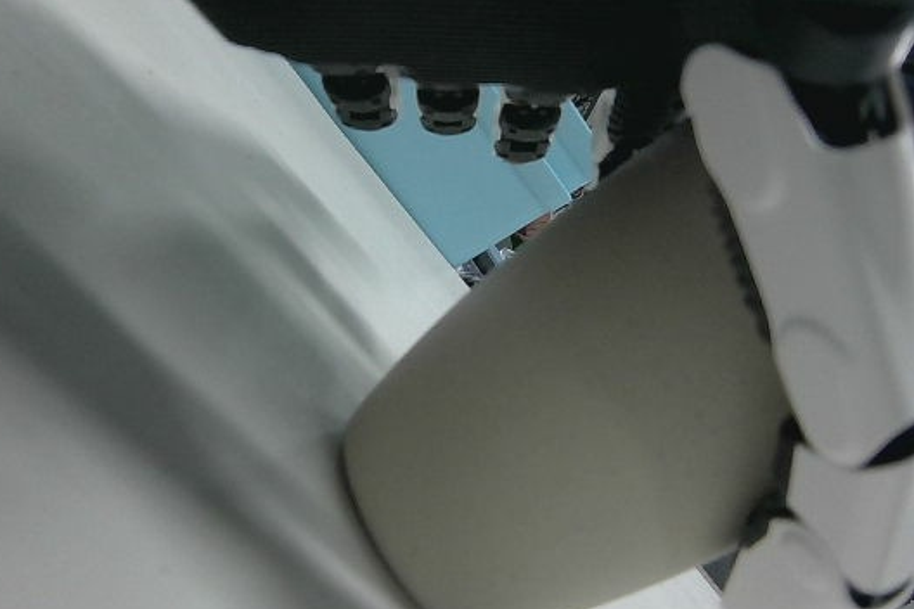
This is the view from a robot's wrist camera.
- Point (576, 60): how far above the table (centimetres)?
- 7.4 centimetres
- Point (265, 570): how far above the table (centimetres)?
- 0.0 centimetres
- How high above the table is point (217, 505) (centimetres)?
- 0.0 centimetres
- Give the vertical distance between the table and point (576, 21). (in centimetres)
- 7.6 centimetres
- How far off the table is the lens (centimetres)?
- 6.0 centimetres
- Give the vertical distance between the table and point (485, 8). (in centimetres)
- 6.9 centimetres
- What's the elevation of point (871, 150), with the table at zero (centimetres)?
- 8.8 centimetres
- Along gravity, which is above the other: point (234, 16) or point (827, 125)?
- Point (827, 125)
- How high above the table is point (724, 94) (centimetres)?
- 8.2 centimetres
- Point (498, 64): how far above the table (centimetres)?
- 6.7 centimetres
